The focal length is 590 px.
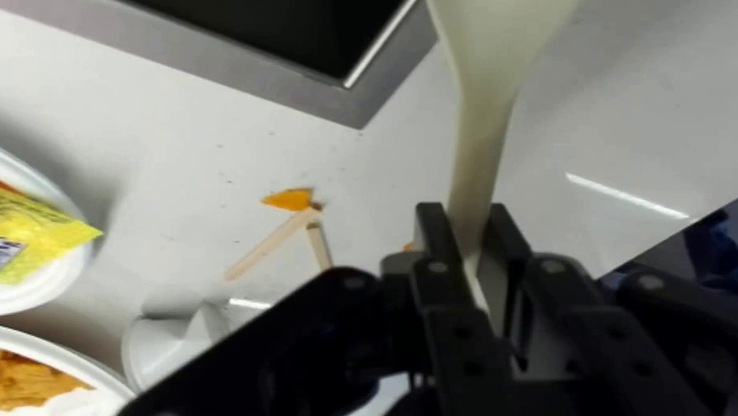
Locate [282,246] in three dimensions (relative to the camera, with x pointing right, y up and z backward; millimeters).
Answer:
(-42, -19, -289)

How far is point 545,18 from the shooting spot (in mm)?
133

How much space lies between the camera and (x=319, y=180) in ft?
0.821

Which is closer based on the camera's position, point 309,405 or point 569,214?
point 309,405

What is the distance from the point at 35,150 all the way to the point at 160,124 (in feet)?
0.162

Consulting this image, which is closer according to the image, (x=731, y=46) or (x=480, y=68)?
(x=480, y=68)

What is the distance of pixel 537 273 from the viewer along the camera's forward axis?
129 mm

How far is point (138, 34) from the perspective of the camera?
0.577 feet

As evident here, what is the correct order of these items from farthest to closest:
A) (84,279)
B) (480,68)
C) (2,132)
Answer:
(84,279)
(2,132)
(480,68)

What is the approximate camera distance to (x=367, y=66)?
0.654 feet

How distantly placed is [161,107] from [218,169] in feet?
0.129

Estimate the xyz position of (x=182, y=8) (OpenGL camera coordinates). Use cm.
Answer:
(-5.6, 6.0, -17.4)

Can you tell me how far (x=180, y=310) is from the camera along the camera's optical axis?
0.332m

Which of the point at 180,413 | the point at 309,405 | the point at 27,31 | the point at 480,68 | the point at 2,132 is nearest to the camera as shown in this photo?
the point at 180,413

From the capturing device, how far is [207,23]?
0.180 metres

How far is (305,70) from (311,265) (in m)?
0.135

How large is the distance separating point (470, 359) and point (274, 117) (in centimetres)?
14.5

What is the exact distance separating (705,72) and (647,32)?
3.8cm

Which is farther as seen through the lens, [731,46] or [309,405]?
[731,46]

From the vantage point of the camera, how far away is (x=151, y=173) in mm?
234

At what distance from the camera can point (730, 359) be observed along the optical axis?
0.107 metres

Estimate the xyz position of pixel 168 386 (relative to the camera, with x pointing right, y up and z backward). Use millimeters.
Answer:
(-31, -28, -92)

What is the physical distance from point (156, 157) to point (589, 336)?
7.03 inches
